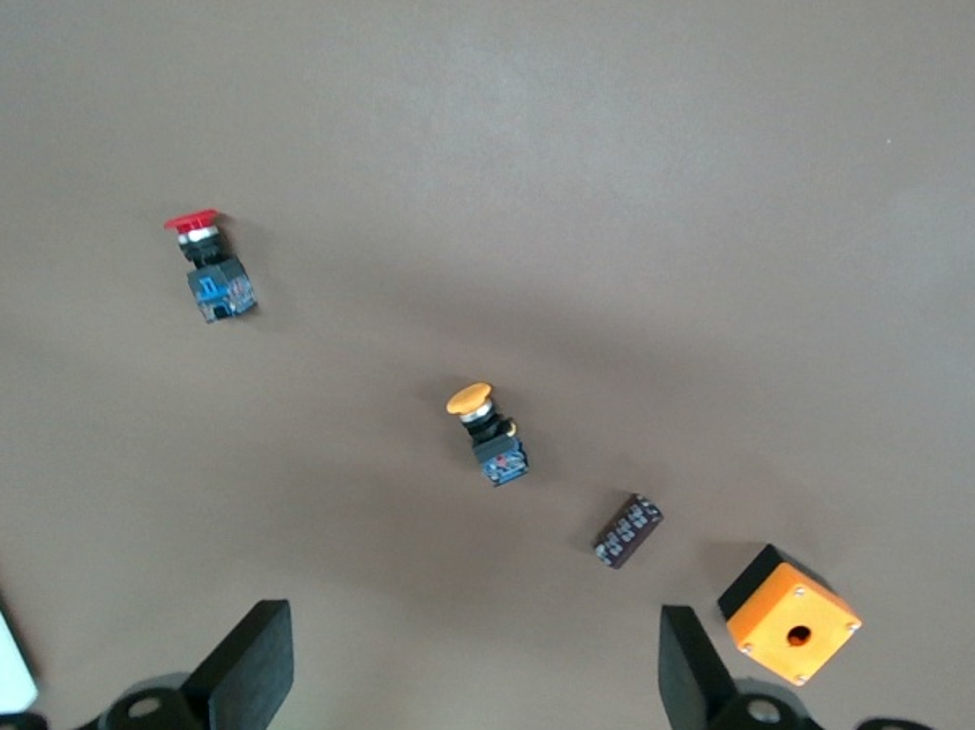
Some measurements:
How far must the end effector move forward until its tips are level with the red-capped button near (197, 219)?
About 309 mm
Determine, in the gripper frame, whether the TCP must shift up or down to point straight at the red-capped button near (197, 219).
Up
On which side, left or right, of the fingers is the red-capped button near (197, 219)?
Left
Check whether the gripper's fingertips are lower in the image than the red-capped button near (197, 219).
Yes
